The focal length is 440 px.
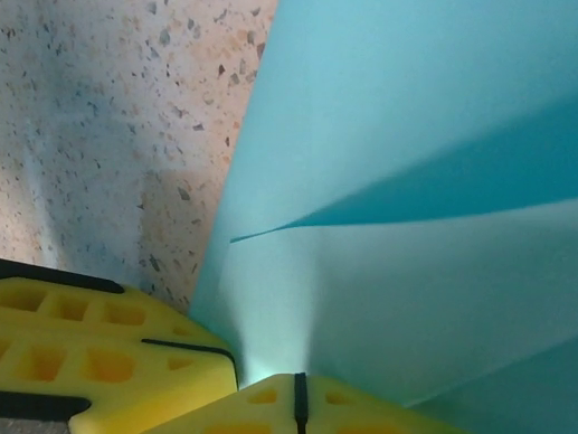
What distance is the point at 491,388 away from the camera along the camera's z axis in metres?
0.069

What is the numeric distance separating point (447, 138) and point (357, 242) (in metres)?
0.024

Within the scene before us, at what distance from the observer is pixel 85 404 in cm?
7.6

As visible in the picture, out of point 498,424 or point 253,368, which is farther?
point 253,368

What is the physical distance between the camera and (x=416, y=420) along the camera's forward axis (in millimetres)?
67

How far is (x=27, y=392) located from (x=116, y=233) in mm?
62

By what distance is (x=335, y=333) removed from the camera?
0.086 metres

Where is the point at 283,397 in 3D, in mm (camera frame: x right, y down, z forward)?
(-1, 32, 76)

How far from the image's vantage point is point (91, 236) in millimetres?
141

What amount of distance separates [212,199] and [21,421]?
0.055m

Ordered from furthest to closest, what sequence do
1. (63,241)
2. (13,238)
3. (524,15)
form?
(13,238) → (63,241) → (524,15)

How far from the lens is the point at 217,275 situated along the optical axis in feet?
0.346

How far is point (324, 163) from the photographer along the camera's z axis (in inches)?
3.11

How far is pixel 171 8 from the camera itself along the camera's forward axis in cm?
9.4

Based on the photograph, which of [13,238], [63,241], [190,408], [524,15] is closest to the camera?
[524,15]

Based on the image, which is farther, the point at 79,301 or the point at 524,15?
the point at 79,301

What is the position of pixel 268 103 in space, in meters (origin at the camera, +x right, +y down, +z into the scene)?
(-0.004, -0.021, 0.084)

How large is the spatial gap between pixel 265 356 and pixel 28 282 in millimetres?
61

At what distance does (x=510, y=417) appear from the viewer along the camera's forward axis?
0.068 metres

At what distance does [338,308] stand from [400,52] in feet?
0.153

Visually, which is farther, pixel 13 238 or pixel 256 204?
pixel 13 238

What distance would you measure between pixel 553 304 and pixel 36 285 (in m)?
0.110

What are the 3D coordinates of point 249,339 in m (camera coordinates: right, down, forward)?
(-0.009, 0.029, 0.103)
